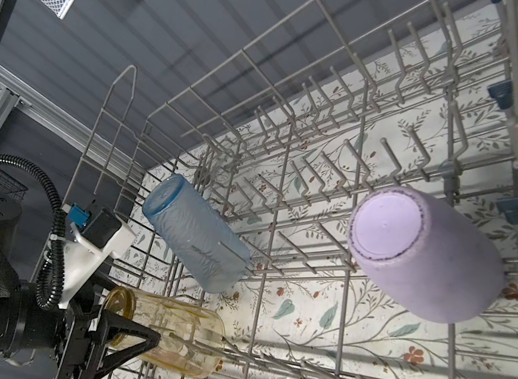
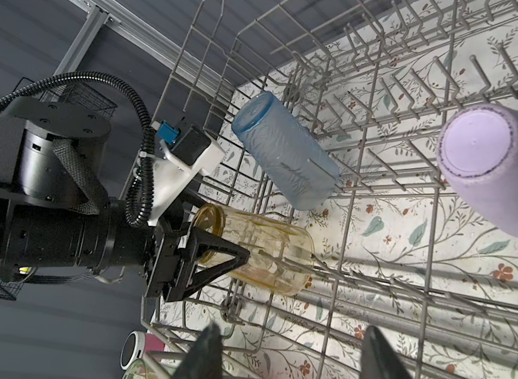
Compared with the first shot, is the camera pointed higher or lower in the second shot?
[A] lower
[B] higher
[A]

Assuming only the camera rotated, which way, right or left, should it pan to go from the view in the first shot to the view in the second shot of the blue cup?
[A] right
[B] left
[B]

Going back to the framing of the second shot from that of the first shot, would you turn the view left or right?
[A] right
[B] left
[B]

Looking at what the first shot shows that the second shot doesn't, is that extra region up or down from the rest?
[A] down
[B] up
[B]

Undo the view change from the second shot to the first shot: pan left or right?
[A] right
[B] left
[B]

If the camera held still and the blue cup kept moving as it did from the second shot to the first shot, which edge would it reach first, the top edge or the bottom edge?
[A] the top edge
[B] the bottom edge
[B]

